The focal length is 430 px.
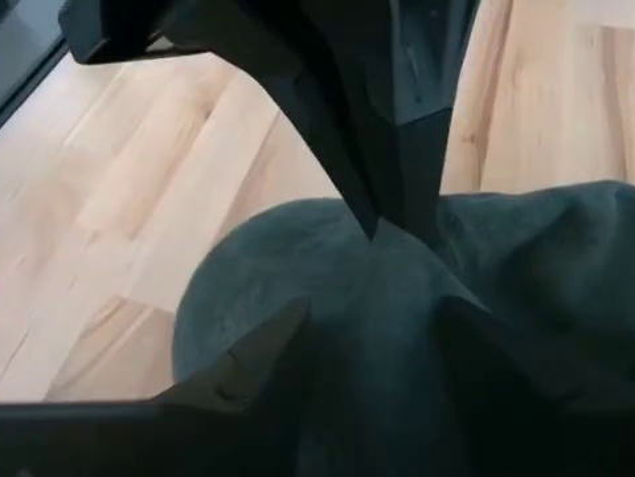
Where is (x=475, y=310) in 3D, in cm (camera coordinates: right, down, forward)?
(3.5, 1.6, 9.4)

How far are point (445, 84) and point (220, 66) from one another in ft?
0.891

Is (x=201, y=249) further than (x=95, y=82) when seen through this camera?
No

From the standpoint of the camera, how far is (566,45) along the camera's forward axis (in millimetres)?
299

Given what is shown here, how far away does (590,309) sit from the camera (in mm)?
130

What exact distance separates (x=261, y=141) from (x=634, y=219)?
21.6 cm

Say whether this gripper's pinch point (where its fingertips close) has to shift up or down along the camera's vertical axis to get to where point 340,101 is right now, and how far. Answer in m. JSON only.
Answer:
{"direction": "up", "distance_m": 0.052}

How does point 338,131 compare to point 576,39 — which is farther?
point 576,39

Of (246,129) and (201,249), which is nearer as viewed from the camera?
(201,249)

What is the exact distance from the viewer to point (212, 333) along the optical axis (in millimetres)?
143

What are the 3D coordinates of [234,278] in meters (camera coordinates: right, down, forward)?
(-0.029, 0.014, 0.152)

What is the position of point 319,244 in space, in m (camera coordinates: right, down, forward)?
(0.001, 0.002, 0.149)

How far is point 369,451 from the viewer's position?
0.104 metres

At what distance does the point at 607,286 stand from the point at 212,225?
20.1 centimetres

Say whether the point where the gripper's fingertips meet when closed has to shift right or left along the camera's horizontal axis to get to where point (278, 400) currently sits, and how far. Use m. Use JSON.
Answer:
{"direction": "left", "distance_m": 0.023}

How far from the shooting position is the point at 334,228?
150mm

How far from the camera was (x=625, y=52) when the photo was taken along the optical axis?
0.947ft

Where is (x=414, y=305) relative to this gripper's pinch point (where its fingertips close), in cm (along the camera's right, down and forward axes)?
(0.9, -0.1, 0.4)

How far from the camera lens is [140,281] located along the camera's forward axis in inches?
9.64

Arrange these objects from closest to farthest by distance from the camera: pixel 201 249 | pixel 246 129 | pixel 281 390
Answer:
pixel 281 390 → pixel 201 249 → pixel 246 129

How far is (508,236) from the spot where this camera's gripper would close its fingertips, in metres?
0.053

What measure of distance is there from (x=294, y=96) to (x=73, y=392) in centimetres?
19.5

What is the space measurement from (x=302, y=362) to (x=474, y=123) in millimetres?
232

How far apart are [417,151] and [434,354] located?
0.051 meters

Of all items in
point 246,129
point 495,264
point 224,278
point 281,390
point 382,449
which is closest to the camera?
point 281,390

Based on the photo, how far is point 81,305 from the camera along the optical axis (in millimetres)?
242

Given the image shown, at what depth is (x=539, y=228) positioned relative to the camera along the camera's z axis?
0.435 ft
